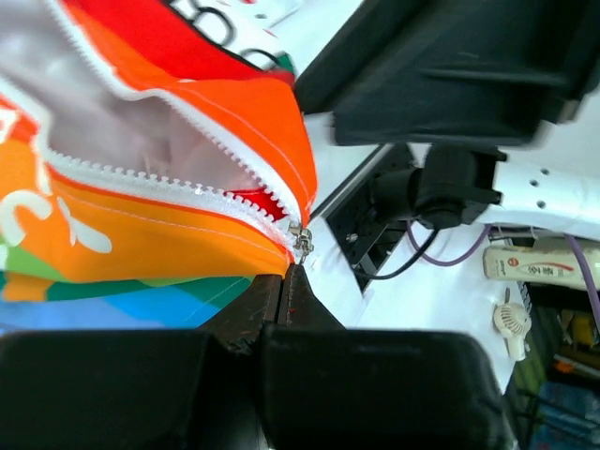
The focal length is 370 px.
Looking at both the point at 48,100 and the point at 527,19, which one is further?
the point at 48,100

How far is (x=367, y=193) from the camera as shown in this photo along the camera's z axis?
46.1 cm

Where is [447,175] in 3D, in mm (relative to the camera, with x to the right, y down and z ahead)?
(149, -53, 372)

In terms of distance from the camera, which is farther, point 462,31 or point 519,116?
point 519,116

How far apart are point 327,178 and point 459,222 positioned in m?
0.152

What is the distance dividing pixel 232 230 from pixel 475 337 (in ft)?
2.224

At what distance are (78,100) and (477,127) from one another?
0.242 m

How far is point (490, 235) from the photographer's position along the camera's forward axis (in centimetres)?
71.4

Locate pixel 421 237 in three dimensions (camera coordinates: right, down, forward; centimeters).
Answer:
(18.4, 1.4, 55.7)

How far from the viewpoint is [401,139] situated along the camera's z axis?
0.424 ft

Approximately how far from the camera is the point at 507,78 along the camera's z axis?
0.408ft

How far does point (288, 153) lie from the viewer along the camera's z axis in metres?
0.140

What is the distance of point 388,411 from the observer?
0.030 m

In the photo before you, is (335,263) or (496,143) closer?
(496,143)

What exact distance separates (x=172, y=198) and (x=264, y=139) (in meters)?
0.040

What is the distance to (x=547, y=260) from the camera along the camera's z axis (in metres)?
0.609

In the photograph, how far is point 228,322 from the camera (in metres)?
0.085

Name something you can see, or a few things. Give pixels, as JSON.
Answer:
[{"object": "metal zipper slider", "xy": [302, 242]}]
